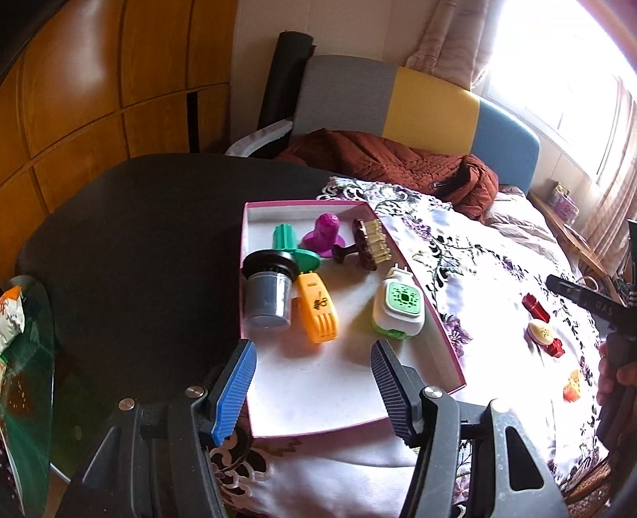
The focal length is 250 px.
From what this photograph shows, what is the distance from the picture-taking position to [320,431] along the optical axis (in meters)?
0.147

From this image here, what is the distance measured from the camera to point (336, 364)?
0.214 meters

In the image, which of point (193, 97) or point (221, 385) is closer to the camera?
point (221, 385)

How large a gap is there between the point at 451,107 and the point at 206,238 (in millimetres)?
1014

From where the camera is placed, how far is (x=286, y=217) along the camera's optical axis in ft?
1.156

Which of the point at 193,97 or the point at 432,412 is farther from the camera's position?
the point at 193,97

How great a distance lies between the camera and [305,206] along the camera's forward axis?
0.351m

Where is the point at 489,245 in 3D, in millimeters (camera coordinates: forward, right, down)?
(414, 370, -69)

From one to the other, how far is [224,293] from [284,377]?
0.385 ft

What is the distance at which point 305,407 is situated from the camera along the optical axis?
184 mm

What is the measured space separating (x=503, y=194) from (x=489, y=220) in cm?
25.0

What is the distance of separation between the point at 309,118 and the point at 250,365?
1.039m

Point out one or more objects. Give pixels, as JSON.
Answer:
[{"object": "pink-rimmed box", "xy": [446, 331]}]

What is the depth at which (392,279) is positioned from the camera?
23.9 centimetres

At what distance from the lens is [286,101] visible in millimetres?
885

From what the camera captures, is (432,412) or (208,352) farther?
(208,352)

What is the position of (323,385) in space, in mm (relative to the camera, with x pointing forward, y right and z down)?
(199, 9, 92)

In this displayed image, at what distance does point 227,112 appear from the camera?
3.637 feet
